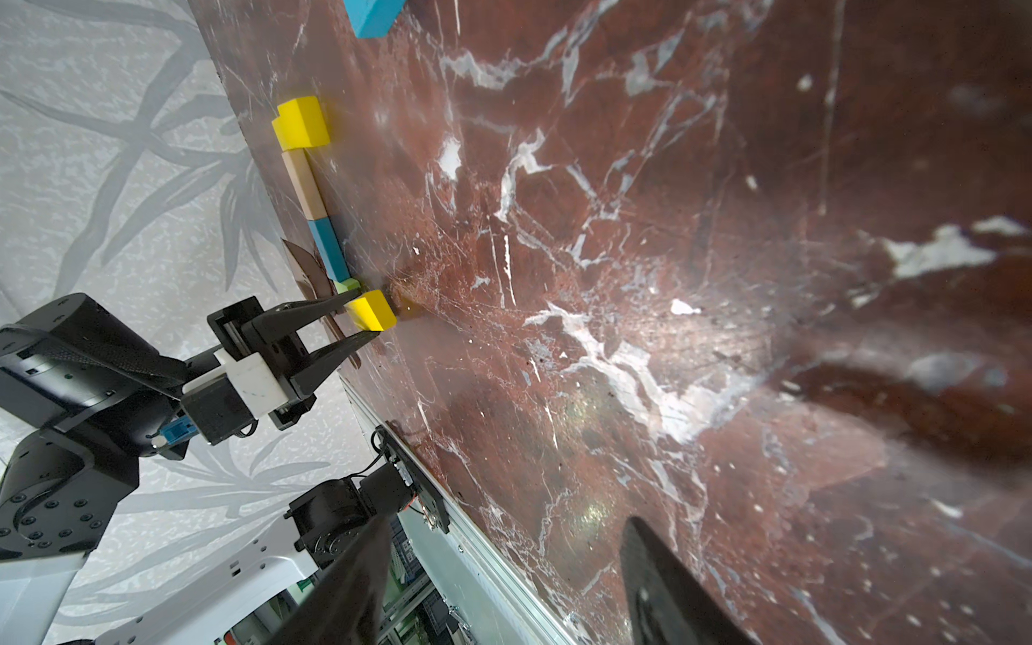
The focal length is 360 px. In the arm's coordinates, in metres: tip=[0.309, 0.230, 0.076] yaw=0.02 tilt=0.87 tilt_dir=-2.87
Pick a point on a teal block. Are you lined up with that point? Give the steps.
Teal block: at (328, 250)
Spot straight below the gripper: (652, 393)
Gap right in the image: about -0.334 m
Gap up in the image: about -0.070 m, after correcting for the viewing angle (in raw pixels, the point is above the landing spot)
Image right, in the arm's axes = (cos(yaw), sin(yaw)) = (cos(0.02), sin(0.02)) = (1.000, 0.020)
Image up, in the arm's axes = (-sin(yaw), cos(yaw)) = (-0.020, 1.000)
Move = gap right * image right + gap up * image up = -0.334 * (1.000, 0.020) + (-0.070) * (-0.020, 1.000) = (-0.333, -0.077) m
New position = tip + move = (0.309, 0.230) + (-0.333, -0.077) = (-0.024, 0.153) m
Length of the move = sqrt((-0.333)^2 + (-0.077)^2) = 0.342 m
Lined up (within 0.02 m)? 0.342 >= 0.02, so no
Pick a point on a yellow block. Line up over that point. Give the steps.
Yellow block: at (301, 123)
Spot straight below the gripper: (652, 393)
Gap right in the image: about -0.285 m
Gap up in the image: about 0.045 m
Image right, in the arm's axes = (cos(yaw), sin(yaw)) = (cos(0.02), sin(0.02)) = (1.000, 0.020)
Image up, in the arm's axes = (-sin(yaw), cos(yaw)) = (-0.020, 1.000)
Move = gap right * image right + gap up * image up = -0.285 * (1.000, 0.020) + 0.045 * (-0.020, 1.000) = (-0.286, 0.039) m
New position = tip + move = (0.309, 0.230) + (-0.286, 0.039) = (0.023, 0.269) m
Length of the move = sqrt((-0.286)^2 + 0.039^2) = 0.289 m
Lined up before moving (within 0.02 m)? 0.289 >= 0.02, so no
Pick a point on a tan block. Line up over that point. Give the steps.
Tan block: at (304, 186)
Spot straight below the gripper: (652, 393)
Gap right in the image: about -0.350 m
Gap up in the image: about -0.015 m, after correcting for the viewing angle (in raw pixels, the point is above the landing spot)
Image right, in the arm's axes = (cos(yaw), sin(yaw)) = (cos(0.02), sin(0.02)) = (1.000, 0.020)
Image up, in the arm's axes = (-sin(yaw), cos(yaw)) = (-0.020, 1.000)
Move = gap right * image right + gap up * image up = -0.350 * (1.000, 0.020) + (-0.015) * (-0.020, 1.000) = (-0.350, -0.022) m
New position = tip + move = (0.309, 0.230) + (-0.350, -0.022) = (-0.041, 0.208) m
Length of the move = sqrt((-0.350)^2 + (-0.022)^2) = 0.351 m
Lined up before moving (within 0.02 m)? 0.351 >= 0.02, so no
